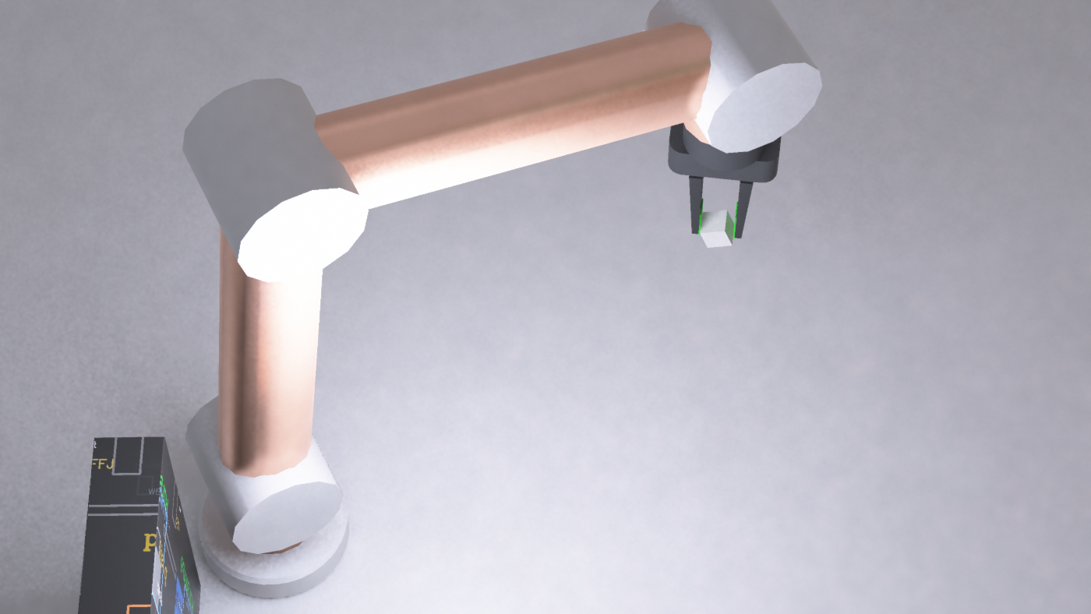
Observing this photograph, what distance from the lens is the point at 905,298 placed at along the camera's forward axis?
2491 millimetres

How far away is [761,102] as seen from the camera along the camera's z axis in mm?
2018

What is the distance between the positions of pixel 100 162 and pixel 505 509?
58.2 cm

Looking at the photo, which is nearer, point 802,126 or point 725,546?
point 725,546

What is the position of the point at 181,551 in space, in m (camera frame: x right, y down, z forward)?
(-0.317, 0.213, 2.176)

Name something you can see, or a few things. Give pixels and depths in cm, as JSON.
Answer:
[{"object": "cube", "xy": [717, 228], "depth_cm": 225.2}]

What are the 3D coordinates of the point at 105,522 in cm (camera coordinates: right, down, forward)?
(-35.8, 17.5, 203.5)

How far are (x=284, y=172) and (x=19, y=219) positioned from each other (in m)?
0.77

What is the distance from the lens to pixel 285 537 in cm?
223.5

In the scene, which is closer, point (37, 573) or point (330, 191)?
point (330, 191)

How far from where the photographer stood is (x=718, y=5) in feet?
6.63

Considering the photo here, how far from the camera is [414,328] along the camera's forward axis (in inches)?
97.15

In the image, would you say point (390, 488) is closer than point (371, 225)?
Yes

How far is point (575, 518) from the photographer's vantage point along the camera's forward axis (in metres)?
2.35

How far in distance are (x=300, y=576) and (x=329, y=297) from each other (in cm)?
32.8

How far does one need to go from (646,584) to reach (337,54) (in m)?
0.70

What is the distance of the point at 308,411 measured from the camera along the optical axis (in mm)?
2132

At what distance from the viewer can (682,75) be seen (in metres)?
1.99
